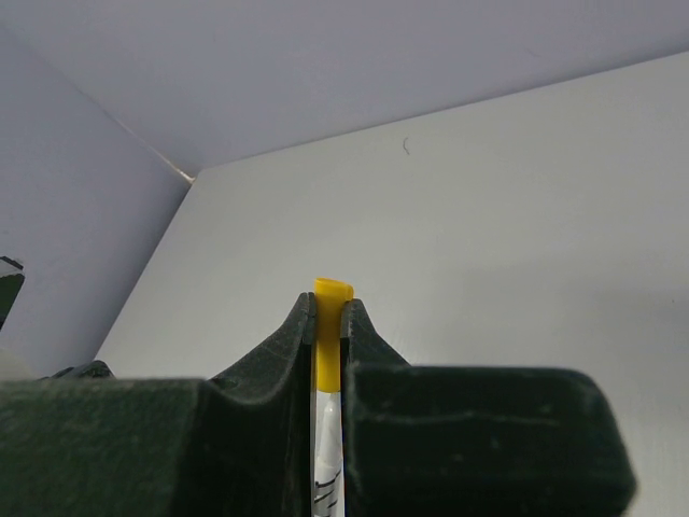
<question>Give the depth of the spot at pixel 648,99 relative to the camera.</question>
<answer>Approx. 43.0 centimeters.</answer>
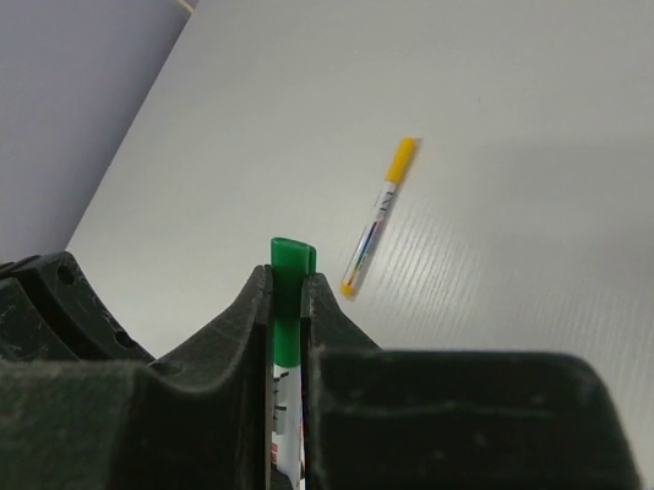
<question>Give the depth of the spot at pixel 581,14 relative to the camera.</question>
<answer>Approx. 36.4 centimeters.</answer>
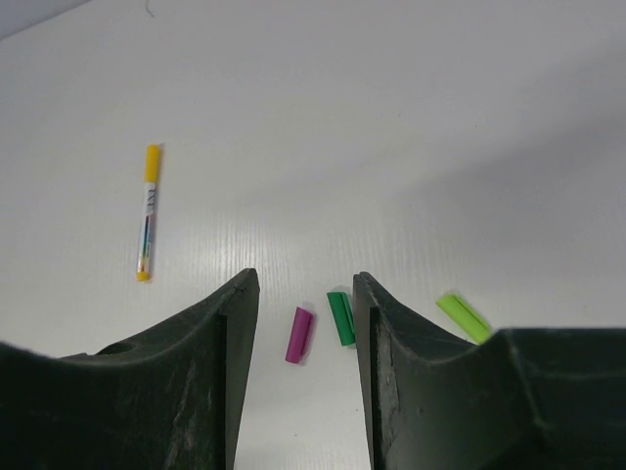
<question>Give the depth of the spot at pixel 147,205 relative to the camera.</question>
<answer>Approx. 38.6 centimeters.</answer>
